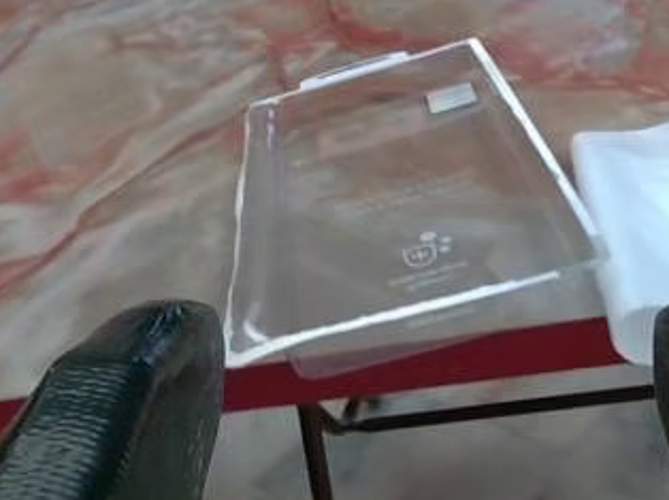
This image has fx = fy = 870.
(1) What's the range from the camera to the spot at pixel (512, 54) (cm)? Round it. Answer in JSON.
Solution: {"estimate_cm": 39}
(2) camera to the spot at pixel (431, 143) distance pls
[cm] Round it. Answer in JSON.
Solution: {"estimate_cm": 34}
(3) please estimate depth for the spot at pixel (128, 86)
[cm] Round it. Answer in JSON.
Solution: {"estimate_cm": 52}
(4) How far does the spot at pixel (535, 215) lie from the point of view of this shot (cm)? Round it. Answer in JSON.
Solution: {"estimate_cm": 27}
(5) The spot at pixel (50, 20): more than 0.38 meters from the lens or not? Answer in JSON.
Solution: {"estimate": true}
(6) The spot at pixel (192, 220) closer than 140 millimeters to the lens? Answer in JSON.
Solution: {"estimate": false}
